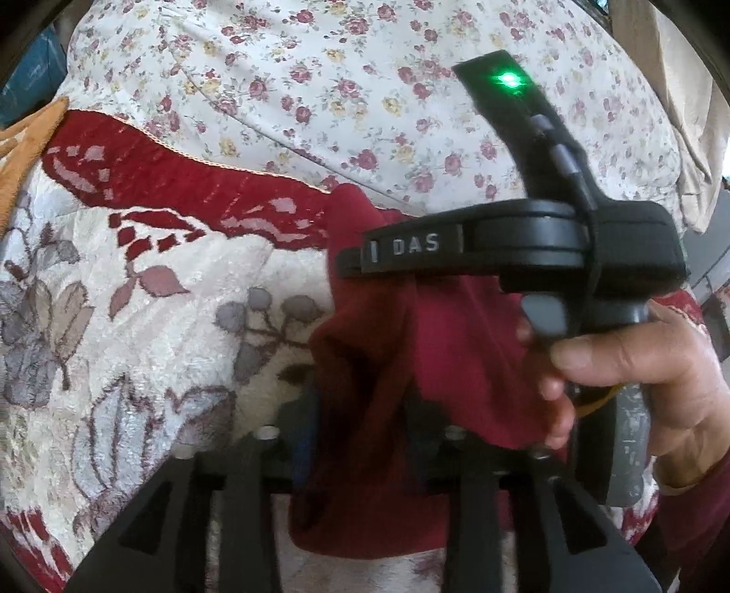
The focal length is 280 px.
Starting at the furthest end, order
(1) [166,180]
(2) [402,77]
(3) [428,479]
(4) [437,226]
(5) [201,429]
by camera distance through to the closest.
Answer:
(2) [402,77] → (1) [166,180] → (5) [201,429] → (4) [437,226] → (3) [428,479]

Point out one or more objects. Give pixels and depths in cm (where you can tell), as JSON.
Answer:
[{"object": "patterned blanket", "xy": [137, 283], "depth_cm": 17.4}, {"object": "small dark red garment", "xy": [379, 365]}]

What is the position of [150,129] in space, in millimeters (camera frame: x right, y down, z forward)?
(-280, -234, 235)

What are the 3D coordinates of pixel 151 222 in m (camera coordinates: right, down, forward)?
(-0.211, -0.084, 0.215)

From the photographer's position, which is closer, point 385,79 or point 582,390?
point 582,390

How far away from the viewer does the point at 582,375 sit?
8.2 centimetres

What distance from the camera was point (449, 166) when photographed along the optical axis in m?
0.315

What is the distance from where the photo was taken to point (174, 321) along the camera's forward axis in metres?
0.157

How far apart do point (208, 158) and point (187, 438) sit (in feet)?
1.050

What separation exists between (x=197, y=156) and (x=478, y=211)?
352mm

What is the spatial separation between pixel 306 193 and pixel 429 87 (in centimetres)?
21.0

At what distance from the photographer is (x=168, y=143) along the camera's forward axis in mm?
252

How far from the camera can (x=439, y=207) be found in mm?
345

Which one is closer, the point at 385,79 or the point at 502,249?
the point at 502,249

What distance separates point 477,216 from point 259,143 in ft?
1.006

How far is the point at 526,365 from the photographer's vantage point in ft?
0.347

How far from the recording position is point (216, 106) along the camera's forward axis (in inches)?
9.54

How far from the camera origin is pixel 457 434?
75mm
